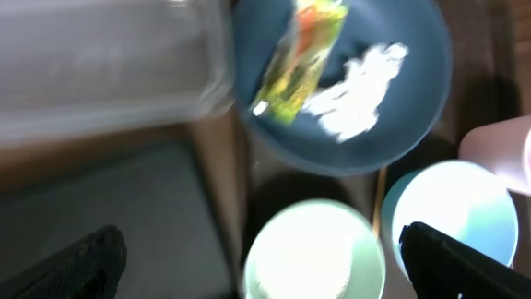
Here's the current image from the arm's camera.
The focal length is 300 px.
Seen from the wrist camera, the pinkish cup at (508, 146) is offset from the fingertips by 211 mm right.
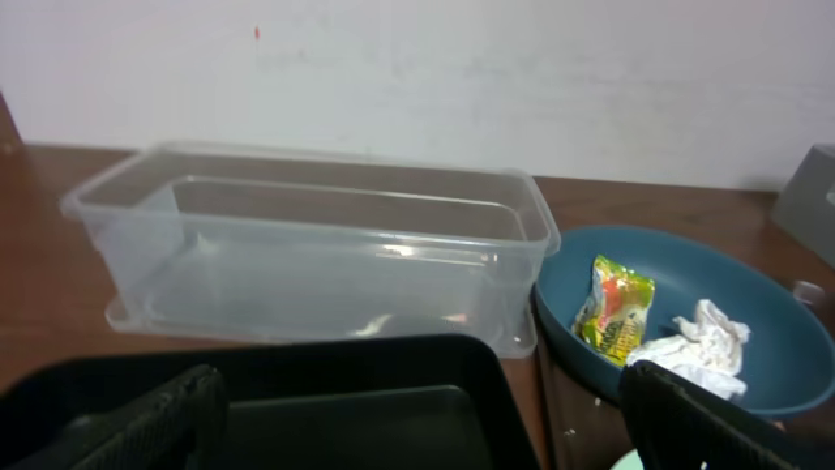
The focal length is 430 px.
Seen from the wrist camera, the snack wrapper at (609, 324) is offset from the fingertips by 147 mm right.
